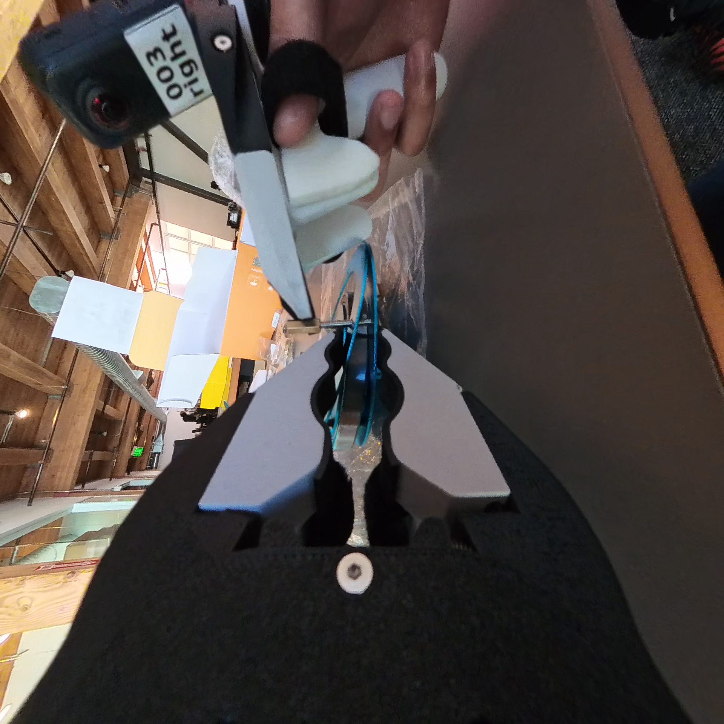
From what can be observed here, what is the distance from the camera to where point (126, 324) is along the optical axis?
47.76 inches

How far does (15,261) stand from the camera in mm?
3962

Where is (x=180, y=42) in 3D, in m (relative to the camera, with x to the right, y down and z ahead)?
(-0.091, -0.160, 0.153)

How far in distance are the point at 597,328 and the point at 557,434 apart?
3.5cm

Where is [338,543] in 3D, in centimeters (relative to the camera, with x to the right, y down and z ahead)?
(-1.4, 11.1, 18.7)

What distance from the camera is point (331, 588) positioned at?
48 millimetres

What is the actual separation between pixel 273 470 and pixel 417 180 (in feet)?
0.662

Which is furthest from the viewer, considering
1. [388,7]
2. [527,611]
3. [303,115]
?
[388,7]

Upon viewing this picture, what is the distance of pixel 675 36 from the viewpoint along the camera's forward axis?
28.91 inches

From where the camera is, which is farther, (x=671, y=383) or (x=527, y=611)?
(x=671, y=383)

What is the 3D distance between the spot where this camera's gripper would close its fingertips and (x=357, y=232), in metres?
0.063

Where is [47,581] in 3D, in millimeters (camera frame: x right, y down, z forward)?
(-1886, 1317, 1821)

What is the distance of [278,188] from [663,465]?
0.494 feet

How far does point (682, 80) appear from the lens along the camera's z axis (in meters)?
0.711

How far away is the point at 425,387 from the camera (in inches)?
3.84

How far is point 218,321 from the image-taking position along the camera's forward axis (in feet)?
2.805

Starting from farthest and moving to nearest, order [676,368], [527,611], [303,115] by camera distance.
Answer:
[303,115] > [676,368] > [527,611]

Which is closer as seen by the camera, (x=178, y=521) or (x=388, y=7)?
(x=178, y=521)

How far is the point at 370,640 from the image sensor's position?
0.140 ft

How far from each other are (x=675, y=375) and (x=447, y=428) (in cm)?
5.8

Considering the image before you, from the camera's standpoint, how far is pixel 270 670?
4.0cm

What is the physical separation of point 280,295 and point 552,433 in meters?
0.117

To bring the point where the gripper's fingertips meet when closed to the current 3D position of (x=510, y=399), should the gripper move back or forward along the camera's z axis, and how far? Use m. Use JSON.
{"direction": "back", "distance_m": 0.036}

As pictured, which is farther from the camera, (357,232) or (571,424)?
(357,232)

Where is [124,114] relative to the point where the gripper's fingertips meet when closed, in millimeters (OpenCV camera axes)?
(-127, -117, 9)

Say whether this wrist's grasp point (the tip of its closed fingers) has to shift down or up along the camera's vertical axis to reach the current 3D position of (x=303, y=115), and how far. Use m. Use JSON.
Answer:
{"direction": "up", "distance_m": 0.085}

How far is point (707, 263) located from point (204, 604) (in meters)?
0.130
